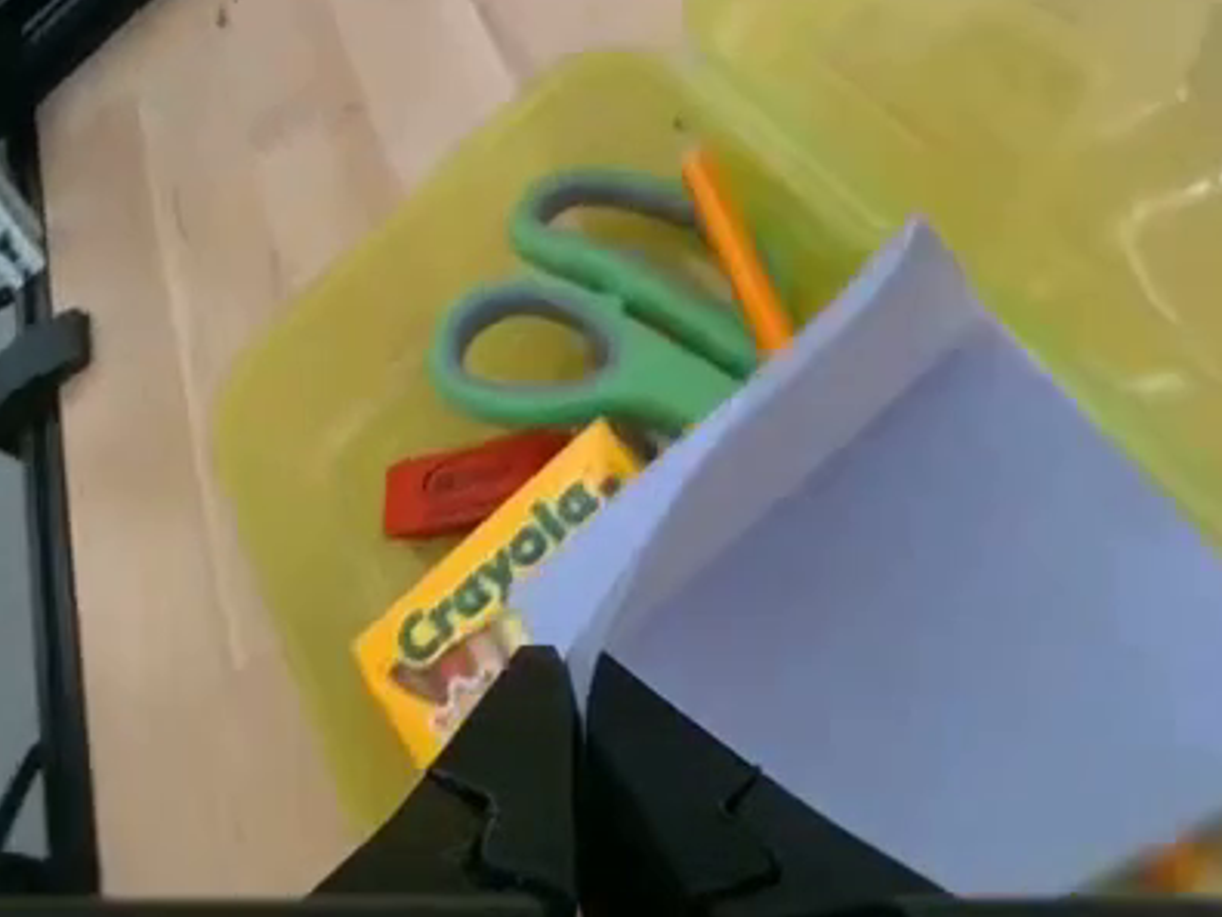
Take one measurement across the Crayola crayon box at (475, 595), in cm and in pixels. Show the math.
Real size ~ 7.0 cm
Opposite edges: (387, 708), (608, 426)
Size in pixels = sqrt((608 - 387)**2 + (708 - 426)**2) = 358 px
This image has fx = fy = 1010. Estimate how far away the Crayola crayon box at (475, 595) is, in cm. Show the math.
Depth = focal length * real size / size in pixels = 1010 * 7.0 / 358 = 19.7 cm
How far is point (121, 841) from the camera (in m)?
0.27
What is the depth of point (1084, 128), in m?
0.20
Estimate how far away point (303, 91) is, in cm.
34.3
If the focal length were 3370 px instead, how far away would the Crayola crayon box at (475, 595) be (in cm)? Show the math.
Depth = focal length * real size / size in pixels = 3370 * 7.0 / 358 = 65.9 cm
